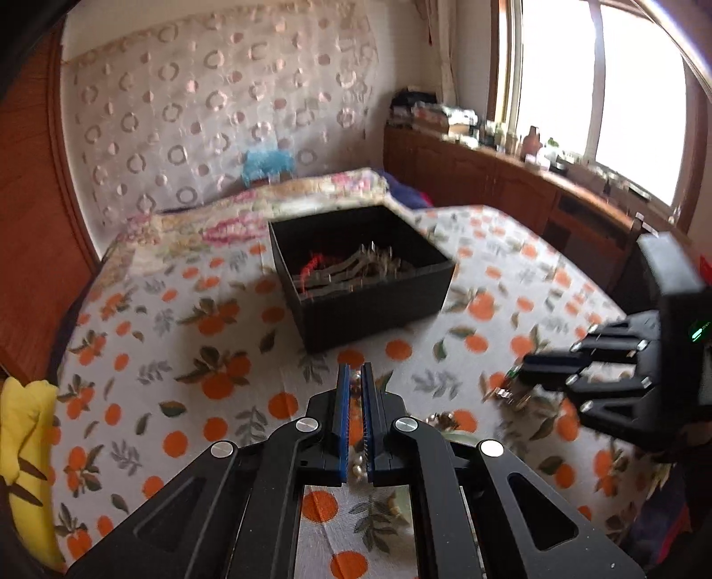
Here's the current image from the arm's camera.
[request] What's the distance from my viewpoint to the spot at (259,505)?
[A] 2.6cm
[B] 10.1cm
[C] 6.5cm
[D] 4.1cm
[reply] D
[request] What's the distance from my viewpoint to the black open box at (369,311)?
[A] 20.0cm
[B] 10.7cm
[C] 5.7cm
[reply] A
[request] What's the distance from my viewpoint to the spot at (223,208)?
[A] 44.5cm
[B] 111.5cm
[C] 176.6cm
[D] 70.5cm
[reply] B
[request] What's the distance from my viewpoint to the folded floral quilt at (266,200)?
[A] 115.8cm
[B] 24.4cm
[C] 53.2cm
[reply] A
